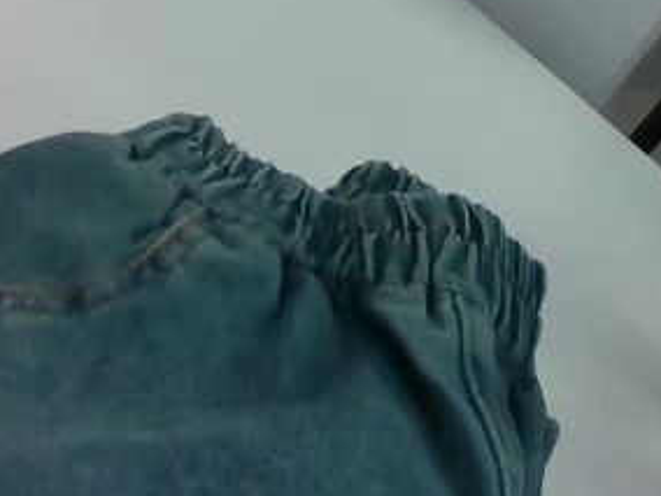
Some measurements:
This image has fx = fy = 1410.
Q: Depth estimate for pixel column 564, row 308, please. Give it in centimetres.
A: Its depth is about 59.8 cm.
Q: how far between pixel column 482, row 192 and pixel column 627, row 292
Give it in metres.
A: ~0.081 m
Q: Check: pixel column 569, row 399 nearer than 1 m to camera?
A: yep
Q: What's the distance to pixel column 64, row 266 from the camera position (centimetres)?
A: It's about 37.3 cm away.
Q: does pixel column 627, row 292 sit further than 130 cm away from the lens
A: nope
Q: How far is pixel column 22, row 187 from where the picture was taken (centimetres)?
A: The camera is 38.5 cm from pixel column 22, row 187.
